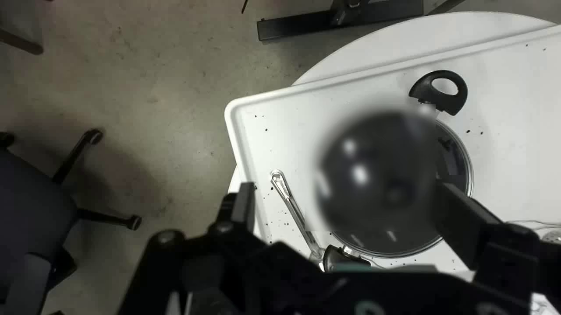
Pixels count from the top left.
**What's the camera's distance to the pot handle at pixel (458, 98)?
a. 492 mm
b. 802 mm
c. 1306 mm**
a

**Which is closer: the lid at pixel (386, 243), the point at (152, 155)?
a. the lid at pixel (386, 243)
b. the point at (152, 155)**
a

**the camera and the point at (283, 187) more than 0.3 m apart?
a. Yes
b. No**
a

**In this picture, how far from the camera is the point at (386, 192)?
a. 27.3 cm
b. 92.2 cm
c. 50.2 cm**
c

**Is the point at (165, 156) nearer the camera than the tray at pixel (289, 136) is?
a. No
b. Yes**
a

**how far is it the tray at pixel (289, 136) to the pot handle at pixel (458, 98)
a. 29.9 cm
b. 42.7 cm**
a

